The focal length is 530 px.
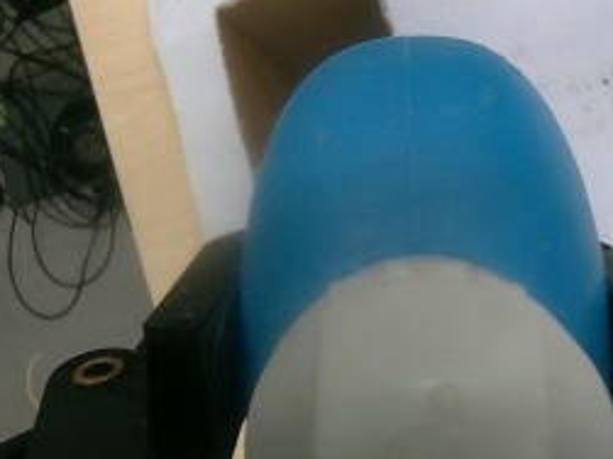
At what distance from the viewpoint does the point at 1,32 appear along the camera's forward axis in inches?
51.03

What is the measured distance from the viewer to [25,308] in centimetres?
149.2

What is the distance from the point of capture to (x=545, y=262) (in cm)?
7.2

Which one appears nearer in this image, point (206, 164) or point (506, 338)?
point (506, 338)

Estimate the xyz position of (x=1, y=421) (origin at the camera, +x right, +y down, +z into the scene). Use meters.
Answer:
(-0.855, 0.541, 1.561)

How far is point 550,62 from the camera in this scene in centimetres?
40.3

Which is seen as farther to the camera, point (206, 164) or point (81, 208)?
point (81, 208)

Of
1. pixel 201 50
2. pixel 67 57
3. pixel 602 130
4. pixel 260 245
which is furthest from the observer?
pixel 67 57

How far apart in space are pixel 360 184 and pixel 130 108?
512 mm

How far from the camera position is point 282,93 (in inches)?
16.10

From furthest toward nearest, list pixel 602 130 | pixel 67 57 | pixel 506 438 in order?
pixel 67 57
pixel 602 130
pixel 506 438

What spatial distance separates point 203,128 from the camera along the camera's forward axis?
1.662ft

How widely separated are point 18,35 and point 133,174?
97.0 cm

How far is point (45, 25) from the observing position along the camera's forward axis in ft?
4.144

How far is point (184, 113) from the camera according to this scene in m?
0.513

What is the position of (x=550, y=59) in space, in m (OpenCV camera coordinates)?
(0.193, -0.134, 0.403)

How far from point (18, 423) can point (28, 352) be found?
21.5cm

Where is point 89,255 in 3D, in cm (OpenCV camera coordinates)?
(-55.3, 6.6, 141.0)

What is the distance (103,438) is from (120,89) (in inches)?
21.03

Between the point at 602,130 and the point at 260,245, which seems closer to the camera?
the point at 260,245

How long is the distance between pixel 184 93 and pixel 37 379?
4.244ft

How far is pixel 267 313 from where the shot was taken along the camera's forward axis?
0.259 ft

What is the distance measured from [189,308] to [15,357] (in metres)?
1.681
